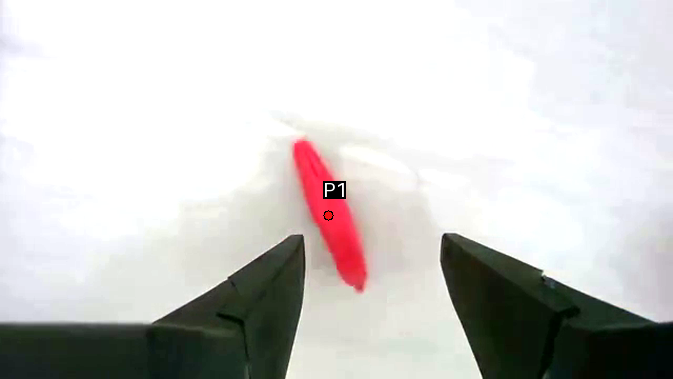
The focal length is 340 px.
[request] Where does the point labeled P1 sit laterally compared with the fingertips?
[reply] left by 1.4 centimetres
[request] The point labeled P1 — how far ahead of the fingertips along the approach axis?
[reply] 2.1 centimetres
